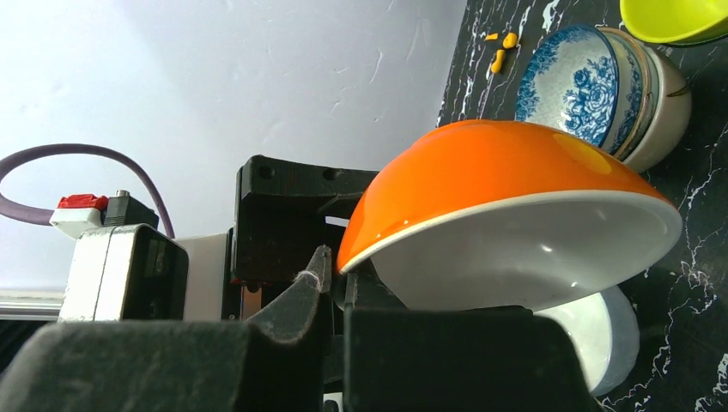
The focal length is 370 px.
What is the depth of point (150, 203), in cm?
70.9
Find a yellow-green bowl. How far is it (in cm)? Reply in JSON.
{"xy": [676, 21], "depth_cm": 25.8}
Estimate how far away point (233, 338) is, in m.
0.032
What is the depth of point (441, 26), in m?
0.692
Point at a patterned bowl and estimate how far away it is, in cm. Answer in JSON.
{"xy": [579, 90], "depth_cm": 32.4}
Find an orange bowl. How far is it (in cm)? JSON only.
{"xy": [567, 227], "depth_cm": 16.2}
